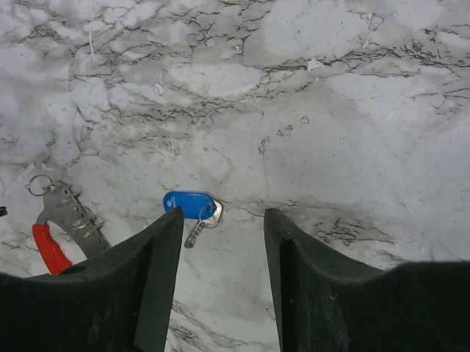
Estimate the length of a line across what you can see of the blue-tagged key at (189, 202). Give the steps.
True size ≈ 2.1 cm
Opposite edges: (188, 217), (190, 192)
Apparent size = √((190 - 188)² + (217 - 192)²) = 25 px
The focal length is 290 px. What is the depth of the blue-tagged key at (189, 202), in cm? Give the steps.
Depth = focal length · true size / apparent size = 290 · 2.1 / 25 = 24.4 cm
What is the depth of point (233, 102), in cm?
21.5
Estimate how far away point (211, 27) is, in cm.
21.2
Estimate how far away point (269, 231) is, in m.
0.13
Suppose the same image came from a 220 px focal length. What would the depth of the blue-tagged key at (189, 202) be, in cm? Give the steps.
Depth = focal length · true size / apparent size = 220 · 2.1 / 25 = 18.5 cm
